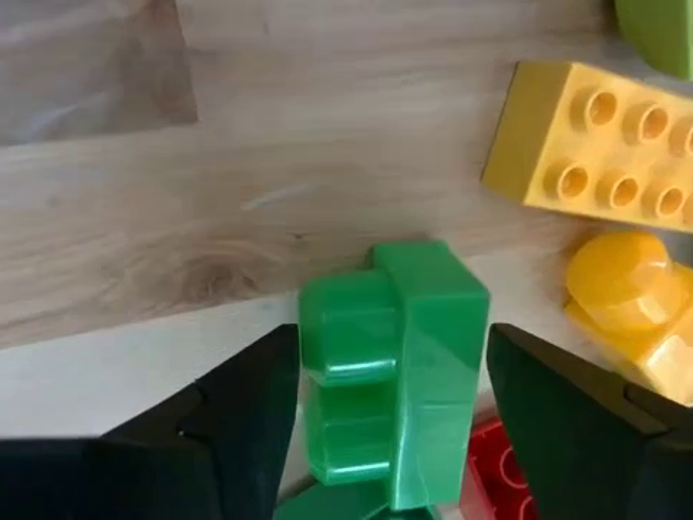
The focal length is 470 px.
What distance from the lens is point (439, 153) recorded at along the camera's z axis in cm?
11.7

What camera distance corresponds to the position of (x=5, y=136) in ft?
0.295

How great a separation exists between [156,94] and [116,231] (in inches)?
1.21

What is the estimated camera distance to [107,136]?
0.311ft

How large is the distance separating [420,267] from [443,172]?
29 mm

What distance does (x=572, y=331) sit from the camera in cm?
15.7

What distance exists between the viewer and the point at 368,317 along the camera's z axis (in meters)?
0.096

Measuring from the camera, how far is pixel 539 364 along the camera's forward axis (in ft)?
0.267

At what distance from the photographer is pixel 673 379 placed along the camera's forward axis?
0.132m

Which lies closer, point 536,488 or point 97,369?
point 536,488

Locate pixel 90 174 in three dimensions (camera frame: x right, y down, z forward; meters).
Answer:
(-0.053, -0.018, 0.097)

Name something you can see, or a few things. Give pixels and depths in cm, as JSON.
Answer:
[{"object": "green brick", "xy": [390, 369], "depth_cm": 9.9}]

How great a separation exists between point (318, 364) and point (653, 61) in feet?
0.342

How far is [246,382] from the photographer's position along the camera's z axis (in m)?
0.074

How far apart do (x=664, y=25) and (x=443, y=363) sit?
0.289 ft

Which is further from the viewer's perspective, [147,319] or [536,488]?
[147,319]

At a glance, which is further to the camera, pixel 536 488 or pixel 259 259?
pixel 259 259

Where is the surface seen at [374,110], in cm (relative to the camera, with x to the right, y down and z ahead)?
(0.7, -3.5, 10.8)
